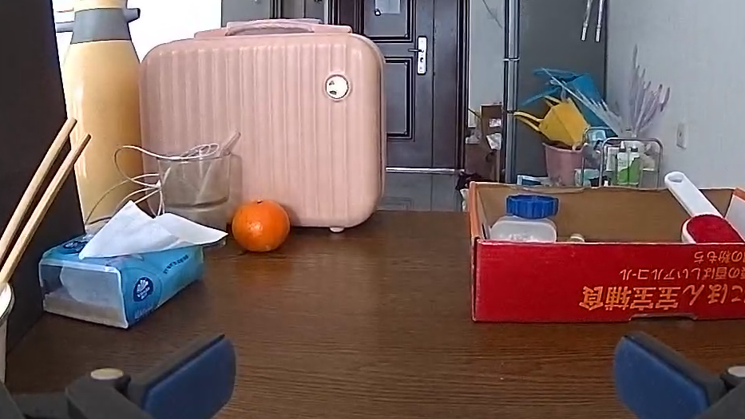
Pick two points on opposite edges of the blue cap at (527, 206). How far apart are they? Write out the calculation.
Actual span ≈ 5.2 cm
Opposite edges: (506, 206), (557, 206)
Span in the image = 557 - 506 = 51 px
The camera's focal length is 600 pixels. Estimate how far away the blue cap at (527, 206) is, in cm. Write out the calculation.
Distance from the camera = focal length * actual span / span in the image = 600 * 5.2 / 51 = 61.2 cm
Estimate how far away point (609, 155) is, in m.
2.184
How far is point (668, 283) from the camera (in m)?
0.461
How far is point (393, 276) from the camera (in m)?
0.584
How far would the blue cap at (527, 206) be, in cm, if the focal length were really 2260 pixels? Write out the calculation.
Distance from the camera = focal length * actual span / span in the image = 2260 * 5.2 / 51 = 230.4 cm
